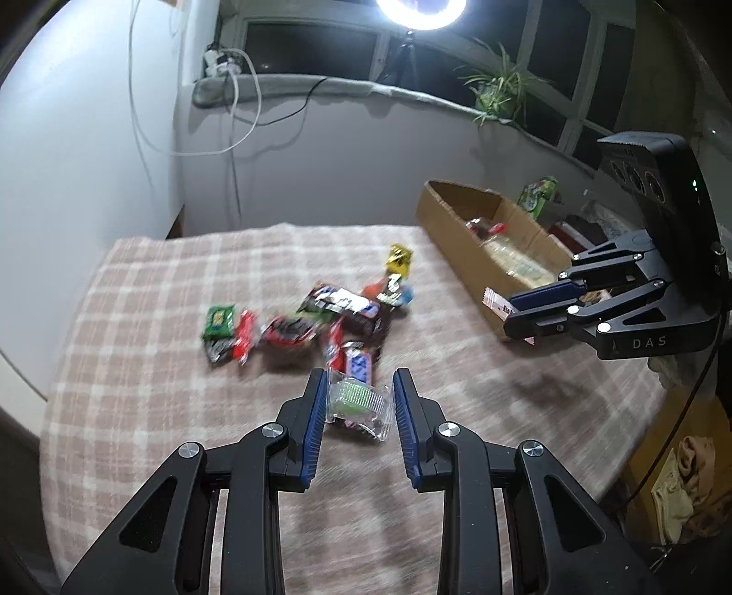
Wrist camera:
How far away from the viewer does the surface at (243, 207) sit?
A. 338.9 cm
B. 114.2 cm
C. 196.7 cm
D. 66.3 cm
D

How far away from the viewer does the box at pixel (457, 229) sit?
A. 29.6 cm
B. 19.5 cm
C. 45.0 cm
A

How far away from the viewer does the pink sachet at pixel (497, 303) sit?
A. 11.0 cm
B. 18.8 cm
C. 32.0 cm
D. 54.7 cm
B

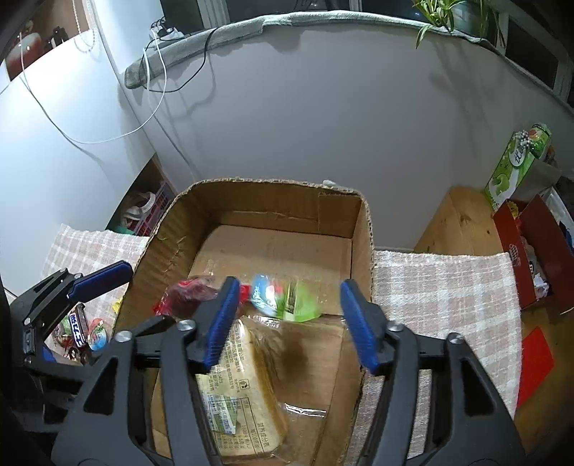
How far away from the viewer does the surface at (348, 66) sit?
A. 21.9 cm
B. 13.7 cm
C. 34.7 cm
D. 8.6 cm
C

How far away from the viewer does the surface at (352, 175) sit?
A. 34.3 cm
B. 58.2 cm
C. 20.2 cm
B

How far away from the viewer does the surface at (227, 317) sit?
A. 9.0 cm
B. 14.7 cm
C. 24.2 cm
D. 39.7 cm
A

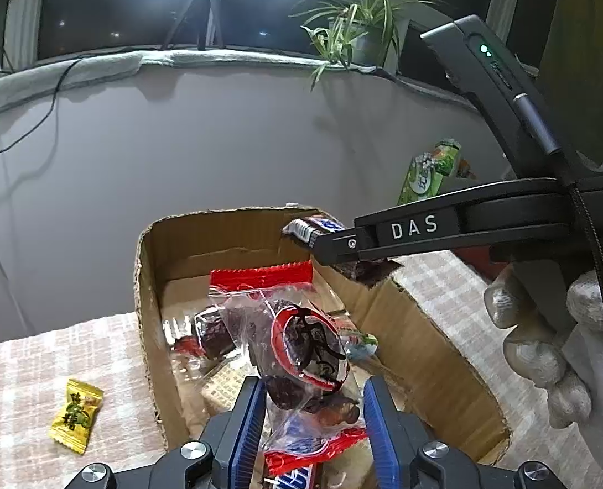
How far away from the viewer does the surface at (174, 94) sit?
A. 35.2 cm
B. 51.0 cm
B

How far away from the viewer does the yellow candy at pixel (75, 416) sit?
A. 7.6 cm
B. 3.7 cm
C. 1.8 cm
D. 15.7 cm
D

How far away from the viewer does the cardboard box at pixel (432, 335) sit?
A. 8.9 cm
B. 5.8 cm
C. 13.5 cm
D. 20.5 cm
D

